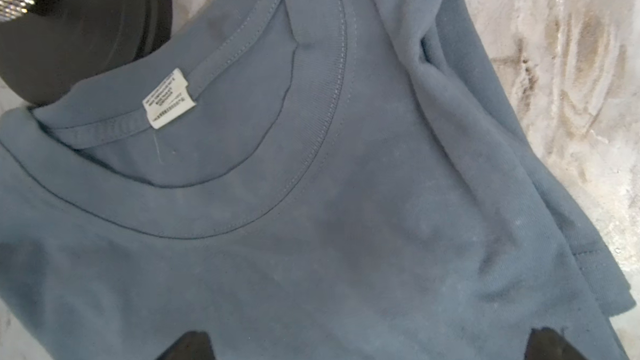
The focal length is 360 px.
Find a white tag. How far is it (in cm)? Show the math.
Pixel: (166, 96)
Endpoints: (146, 112), (188, 85)
Span in pixels = √((188 - 146)² + (112 - 85)²) = 50 px
Real span ≈ 2.5 cm
Distance = focal length · real span / span in pixels = 360 · 2.5 / 50 = 18.0 cm
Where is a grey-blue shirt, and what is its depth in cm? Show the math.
Pixel: (310, 227)
Endpoints: (37, 338), (514, 115)
Span in pixels = √((514 - 37)² + (338 - 115)²) = 527 px
Real span ≈ 25.9 cm
Distance = focal length · real span / span in pixels = 360 · 25.9 / 527 = 17.7 cm
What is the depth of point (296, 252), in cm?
17.4
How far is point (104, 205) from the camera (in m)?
0.183
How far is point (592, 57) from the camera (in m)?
0.159
